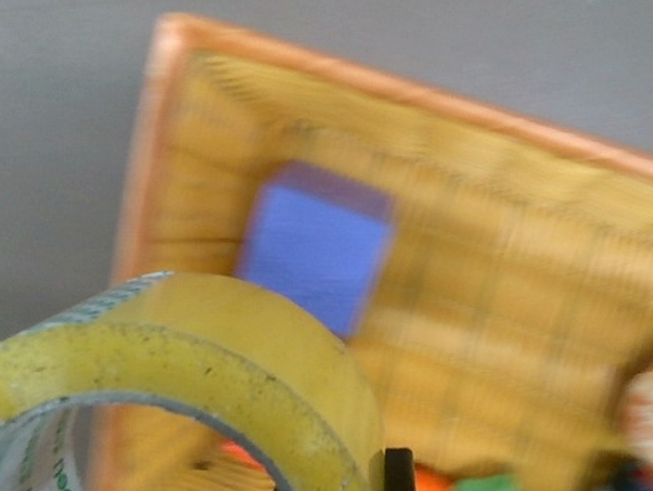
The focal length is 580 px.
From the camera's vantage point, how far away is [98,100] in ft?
1.14

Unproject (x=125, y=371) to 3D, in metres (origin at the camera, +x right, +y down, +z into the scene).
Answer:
(-0.037, 0.023, 0.109)

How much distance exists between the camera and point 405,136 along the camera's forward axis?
0.28 m

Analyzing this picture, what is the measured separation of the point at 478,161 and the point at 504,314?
97mm

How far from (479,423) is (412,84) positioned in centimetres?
20.9

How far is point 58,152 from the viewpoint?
1.173 feet

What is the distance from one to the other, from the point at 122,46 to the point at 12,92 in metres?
0.07

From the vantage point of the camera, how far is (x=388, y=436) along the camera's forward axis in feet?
1.15

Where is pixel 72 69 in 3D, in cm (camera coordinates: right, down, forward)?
(-14.3, -10.0, 34.6)

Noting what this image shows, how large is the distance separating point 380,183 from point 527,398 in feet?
0.51

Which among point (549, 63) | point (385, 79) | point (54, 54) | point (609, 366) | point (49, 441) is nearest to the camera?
point (49, 441)

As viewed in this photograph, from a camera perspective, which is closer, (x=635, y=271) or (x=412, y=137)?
(x=412, y=137)

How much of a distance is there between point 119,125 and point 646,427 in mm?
339

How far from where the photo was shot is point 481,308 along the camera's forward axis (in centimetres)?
32.7

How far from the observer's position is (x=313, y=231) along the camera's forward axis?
0.27 m

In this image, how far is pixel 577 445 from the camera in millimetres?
332

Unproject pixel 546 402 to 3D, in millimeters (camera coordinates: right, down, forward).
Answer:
(133, 95, 331)

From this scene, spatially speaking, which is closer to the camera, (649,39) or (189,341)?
(189,341)

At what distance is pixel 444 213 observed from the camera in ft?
1.05

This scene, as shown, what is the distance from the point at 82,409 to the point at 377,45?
0.964 feet

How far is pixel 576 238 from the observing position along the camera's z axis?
310 millimetres

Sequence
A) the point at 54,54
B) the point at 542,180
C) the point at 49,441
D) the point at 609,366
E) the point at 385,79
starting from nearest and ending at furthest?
the point at 49,441 < the point at 385,79 < the point at 542,180 < the point at 609,366 < the point at 54,54

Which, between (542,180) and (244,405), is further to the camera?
(542,180)
